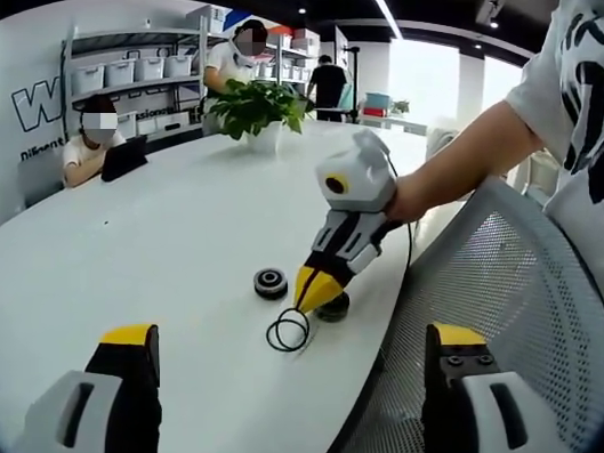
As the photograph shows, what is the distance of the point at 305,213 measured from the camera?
1.597 feet

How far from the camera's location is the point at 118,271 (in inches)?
12.19

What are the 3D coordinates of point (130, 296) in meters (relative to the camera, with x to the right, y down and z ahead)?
(-0.245, 0.102, 0.272)

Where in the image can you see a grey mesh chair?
(512, 318)

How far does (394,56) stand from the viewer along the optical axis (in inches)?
163.10

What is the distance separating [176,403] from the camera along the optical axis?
16.2 cm

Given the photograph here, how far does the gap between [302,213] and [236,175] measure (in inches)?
11.88

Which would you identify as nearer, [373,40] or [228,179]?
[228,179]

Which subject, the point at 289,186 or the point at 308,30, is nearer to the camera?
the point at 289,186

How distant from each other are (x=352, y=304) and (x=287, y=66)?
4.145m

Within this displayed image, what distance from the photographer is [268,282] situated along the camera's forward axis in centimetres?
29.2

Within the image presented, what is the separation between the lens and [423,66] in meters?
3.960

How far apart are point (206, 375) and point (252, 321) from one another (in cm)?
8.8

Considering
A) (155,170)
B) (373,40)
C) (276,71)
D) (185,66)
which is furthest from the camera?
(373,40)

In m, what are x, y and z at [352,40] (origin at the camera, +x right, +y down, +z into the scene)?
(1.176, -4.327, 4.313)

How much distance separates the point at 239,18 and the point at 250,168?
146.09 inches

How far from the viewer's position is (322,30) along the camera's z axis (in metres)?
4.151

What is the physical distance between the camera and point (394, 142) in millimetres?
1218
